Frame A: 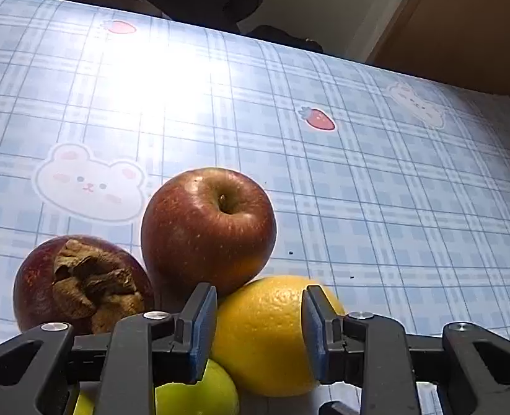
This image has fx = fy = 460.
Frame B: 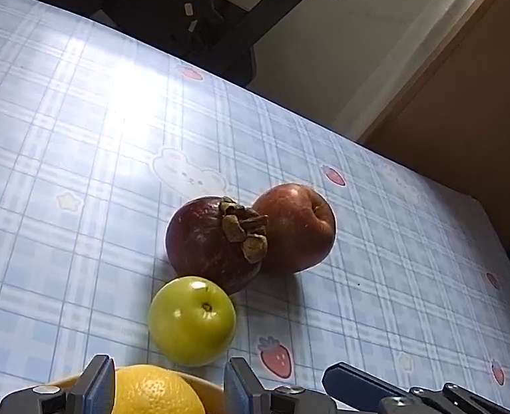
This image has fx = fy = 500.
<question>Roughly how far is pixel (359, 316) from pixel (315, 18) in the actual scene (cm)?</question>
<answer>approx. 106.1 centimetres</answer>
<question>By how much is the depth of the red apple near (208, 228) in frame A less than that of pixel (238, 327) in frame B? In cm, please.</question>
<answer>11.1 centimetres</answer>
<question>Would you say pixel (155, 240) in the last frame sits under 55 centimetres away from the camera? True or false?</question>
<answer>true</answer>
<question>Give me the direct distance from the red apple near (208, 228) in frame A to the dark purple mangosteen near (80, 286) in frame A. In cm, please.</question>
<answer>approx. 6.1 centimetres</answer>
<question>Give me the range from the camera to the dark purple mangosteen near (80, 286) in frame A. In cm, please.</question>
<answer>approx. 15.9 centimetres</answer>
